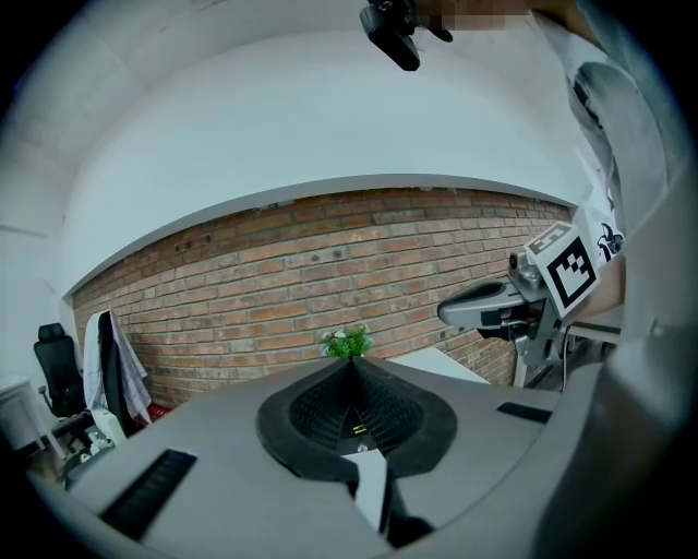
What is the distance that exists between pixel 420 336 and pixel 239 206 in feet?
2.903

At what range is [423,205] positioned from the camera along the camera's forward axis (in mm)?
677

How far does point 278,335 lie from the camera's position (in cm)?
59.4

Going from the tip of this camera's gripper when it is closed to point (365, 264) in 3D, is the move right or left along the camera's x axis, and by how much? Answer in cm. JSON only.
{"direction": "right", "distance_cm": 5.2}

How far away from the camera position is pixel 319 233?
626 millimetres

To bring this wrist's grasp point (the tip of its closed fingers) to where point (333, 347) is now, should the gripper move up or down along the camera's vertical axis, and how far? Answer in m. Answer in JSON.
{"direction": "down", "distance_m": 0.193}

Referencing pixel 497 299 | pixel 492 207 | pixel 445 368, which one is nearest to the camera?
pixel 497 299

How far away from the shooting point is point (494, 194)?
0.734 meters

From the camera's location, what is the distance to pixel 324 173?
48.5cm

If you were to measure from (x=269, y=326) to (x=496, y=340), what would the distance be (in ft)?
3.655

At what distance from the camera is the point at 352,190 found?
1.950 ft

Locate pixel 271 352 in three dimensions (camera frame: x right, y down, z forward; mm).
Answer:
(-317, 300, 588)

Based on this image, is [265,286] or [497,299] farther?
[265,286]

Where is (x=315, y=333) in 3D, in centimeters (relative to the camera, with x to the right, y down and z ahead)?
(-13.4, 21.7, 60.7)

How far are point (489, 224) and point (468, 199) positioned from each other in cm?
18.0

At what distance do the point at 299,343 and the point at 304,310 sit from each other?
133 mm

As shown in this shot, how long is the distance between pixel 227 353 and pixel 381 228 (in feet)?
2.746

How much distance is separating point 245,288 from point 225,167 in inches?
18.58

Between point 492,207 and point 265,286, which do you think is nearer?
point 265,286

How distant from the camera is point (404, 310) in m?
0.643

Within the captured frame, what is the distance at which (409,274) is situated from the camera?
2.143 ft

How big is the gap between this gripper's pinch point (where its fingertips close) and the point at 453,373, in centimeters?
52.5

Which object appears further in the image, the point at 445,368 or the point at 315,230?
the point at 315,230

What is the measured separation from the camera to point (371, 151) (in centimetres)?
49.6

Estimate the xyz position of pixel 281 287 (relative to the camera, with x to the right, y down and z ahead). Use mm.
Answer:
(-263, 41, 605)

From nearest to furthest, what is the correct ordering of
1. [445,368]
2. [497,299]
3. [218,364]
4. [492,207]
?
[497,299] < [445,368] < [218,364] < [492,207]

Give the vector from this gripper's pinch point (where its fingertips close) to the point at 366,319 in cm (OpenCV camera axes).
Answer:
(5.6, 11.1, 51.7)
